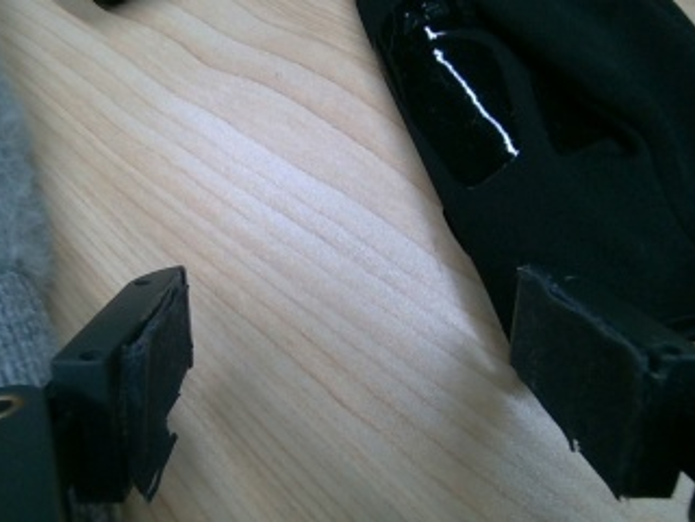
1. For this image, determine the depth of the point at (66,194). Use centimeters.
~13.1 cm
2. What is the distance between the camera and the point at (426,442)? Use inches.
~4.3 in
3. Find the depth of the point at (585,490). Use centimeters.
~10.6 cm
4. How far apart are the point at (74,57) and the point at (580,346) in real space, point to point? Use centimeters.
~17.2 cm
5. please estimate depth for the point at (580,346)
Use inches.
~3.0 in
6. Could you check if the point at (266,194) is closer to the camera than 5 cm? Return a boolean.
false
